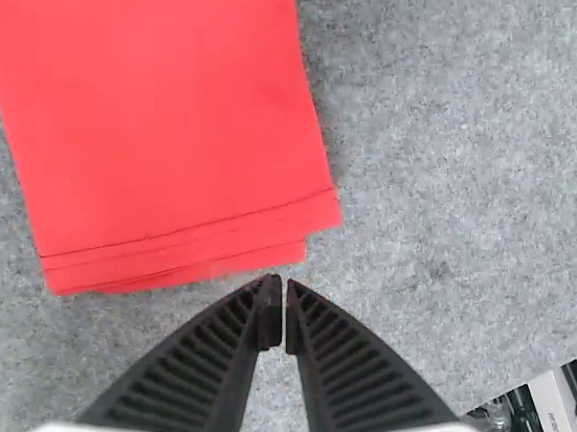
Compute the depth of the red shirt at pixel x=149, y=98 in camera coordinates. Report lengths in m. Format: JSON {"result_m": 0.233}
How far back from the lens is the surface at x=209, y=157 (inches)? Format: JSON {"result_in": 9.4}
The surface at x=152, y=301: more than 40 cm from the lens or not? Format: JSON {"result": false}
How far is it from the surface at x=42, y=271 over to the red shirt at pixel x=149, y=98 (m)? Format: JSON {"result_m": 0.112}
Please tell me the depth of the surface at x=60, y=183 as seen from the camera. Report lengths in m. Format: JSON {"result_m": 0.236}
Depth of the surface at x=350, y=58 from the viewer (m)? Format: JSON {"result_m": 0.270}
